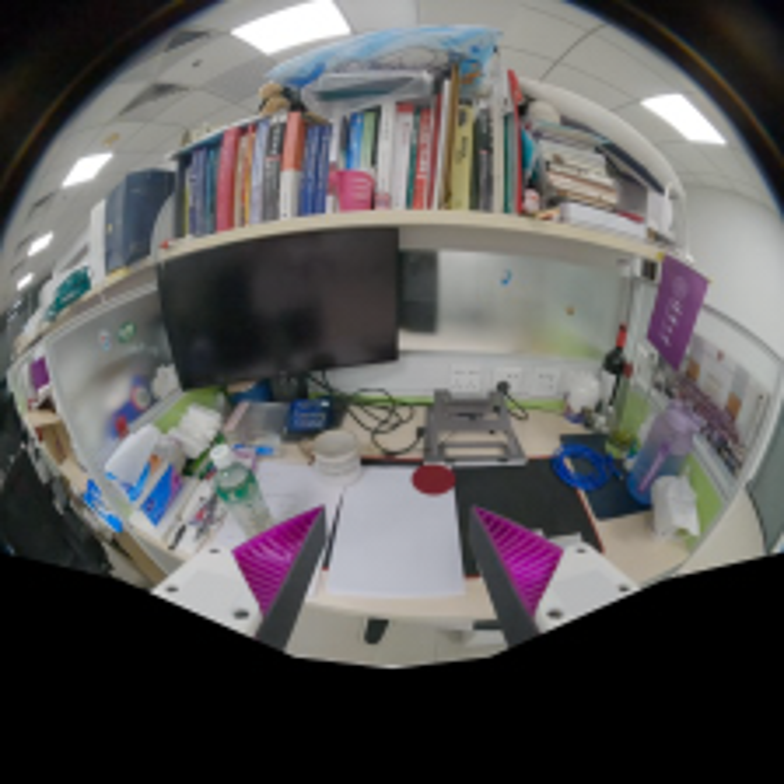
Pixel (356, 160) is 60 cm above the tabletop.
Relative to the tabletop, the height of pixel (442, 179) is 55 cm.
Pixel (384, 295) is 31 cm above the tabletop.
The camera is 44 cm above the tabletop.
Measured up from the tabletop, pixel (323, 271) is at 38 cm.
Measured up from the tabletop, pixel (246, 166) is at 64 cm.
